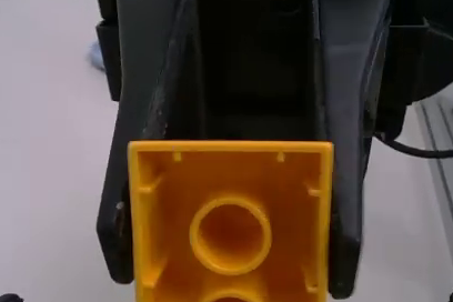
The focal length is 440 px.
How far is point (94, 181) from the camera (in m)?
0.384
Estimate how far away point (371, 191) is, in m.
0.544
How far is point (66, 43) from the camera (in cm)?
55.8
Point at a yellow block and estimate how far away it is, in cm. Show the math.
Location: (231, 214)
Endpoints: (136, 280), (326, 280)
Size in the image = 326 - 136 = 190 px
Actual size ≈ 3.2 cm
Depth = focal length × actual size / size in the image = 440 × 3.2 / 190 = 7.4 cm
